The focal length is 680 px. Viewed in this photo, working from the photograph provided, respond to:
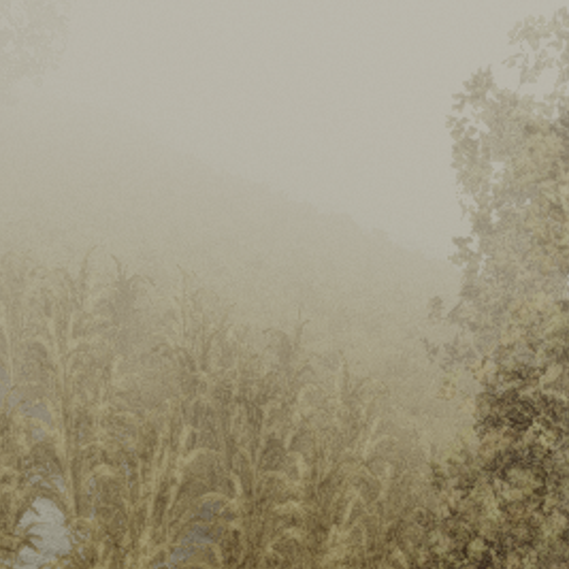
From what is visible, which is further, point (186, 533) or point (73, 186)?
point (73, 186)

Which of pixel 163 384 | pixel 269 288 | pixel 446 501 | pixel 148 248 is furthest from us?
pixel 148 248

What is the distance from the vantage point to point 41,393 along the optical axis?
9.84m

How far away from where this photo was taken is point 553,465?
6039 millimetres

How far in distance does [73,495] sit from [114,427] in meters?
1.28

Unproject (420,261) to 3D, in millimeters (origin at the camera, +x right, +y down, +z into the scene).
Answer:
(4450, -669, 22163)

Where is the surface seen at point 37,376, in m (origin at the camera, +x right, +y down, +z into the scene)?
(-3.33, 1.35, 9.98)

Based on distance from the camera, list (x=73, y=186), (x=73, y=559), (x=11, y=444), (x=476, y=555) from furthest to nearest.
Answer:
(x=73, y=186) → (x=11, y=444) → (x=476, y=555) → (x=73, y=559)

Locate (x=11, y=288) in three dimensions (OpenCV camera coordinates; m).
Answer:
(-4.07, 0.21, 11.47)

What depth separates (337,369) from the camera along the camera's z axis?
1162 centimetres

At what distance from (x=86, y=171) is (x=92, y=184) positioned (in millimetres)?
2375

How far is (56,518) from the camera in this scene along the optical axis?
752 centimetres

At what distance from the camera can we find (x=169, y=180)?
2859 centimetres

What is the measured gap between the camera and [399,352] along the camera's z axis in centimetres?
1255

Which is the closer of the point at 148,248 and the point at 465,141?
the point at 465,141

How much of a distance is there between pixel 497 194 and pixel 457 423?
139 inches

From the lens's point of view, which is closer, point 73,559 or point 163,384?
point 73,559

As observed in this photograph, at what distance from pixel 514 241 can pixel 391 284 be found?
775 centimetres

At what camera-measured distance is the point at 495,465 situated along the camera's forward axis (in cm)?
549
